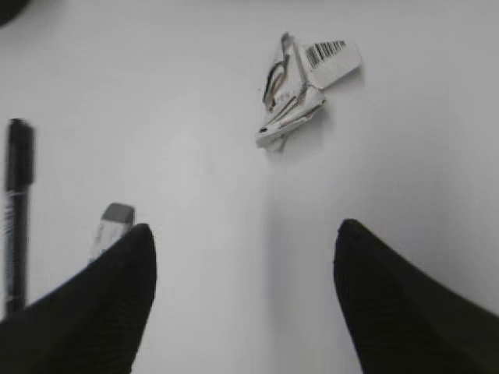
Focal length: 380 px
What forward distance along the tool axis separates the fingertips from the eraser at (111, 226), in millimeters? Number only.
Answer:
91
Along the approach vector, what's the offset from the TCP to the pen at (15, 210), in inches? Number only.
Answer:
4.0
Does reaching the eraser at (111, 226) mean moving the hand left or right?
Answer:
left
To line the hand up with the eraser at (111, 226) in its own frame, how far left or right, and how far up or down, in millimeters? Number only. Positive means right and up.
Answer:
-77, -47
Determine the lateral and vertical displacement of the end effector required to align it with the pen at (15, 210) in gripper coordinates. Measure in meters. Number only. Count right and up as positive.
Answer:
-0.134, -0.041
